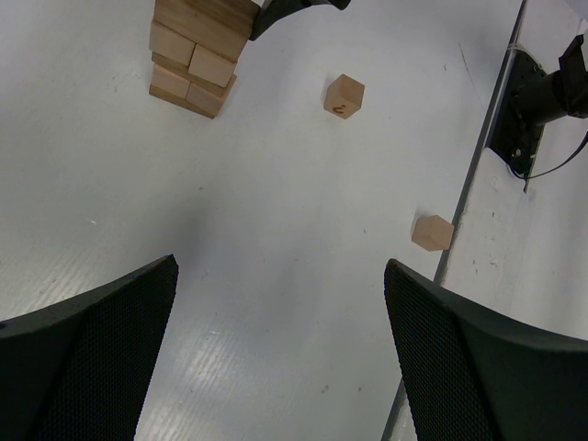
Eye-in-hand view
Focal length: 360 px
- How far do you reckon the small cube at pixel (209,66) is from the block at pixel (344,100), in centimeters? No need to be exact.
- 16 cm
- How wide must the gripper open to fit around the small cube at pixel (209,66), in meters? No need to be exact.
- 0.03 m
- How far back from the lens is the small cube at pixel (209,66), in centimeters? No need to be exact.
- 26 cm
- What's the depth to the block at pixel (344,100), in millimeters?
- 371 mm
